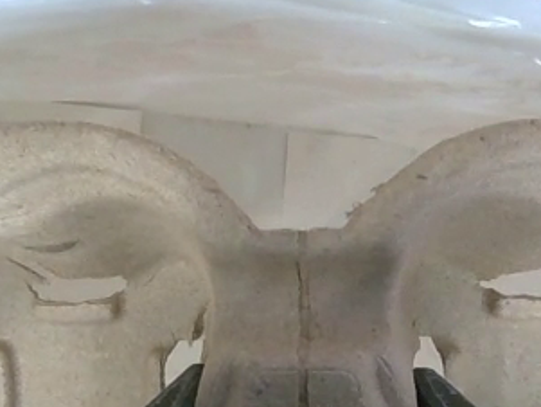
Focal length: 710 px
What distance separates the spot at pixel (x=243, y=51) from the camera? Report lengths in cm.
About 34.5 cm
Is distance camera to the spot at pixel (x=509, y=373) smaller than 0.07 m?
No
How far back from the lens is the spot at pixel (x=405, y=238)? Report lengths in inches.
About 4.4 in
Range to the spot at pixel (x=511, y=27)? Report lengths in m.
About 0.374 m
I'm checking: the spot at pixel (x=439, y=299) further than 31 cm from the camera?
No
